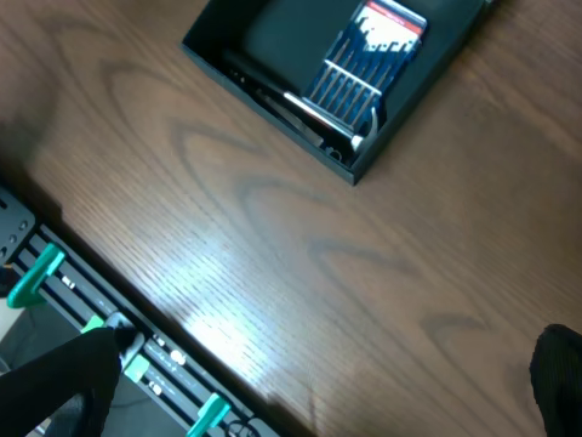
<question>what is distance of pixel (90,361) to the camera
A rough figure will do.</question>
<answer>9 cm.</answer>
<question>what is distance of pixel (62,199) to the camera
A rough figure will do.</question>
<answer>45 cm.</answer>
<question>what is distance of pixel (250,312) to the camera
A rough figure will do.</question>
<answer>41 cm.</answer>
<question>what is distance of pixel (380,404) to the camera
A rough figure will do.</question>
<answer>39 cm.</answer>
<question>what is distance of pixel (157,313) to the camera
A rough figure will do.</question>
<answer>43 cm.</answer>
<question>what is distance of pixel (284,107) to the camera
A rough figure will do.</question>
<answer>40 cm.</answer>
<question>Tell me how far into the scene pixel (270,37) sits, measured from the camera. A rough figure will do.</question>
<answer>42 cm.</answer>
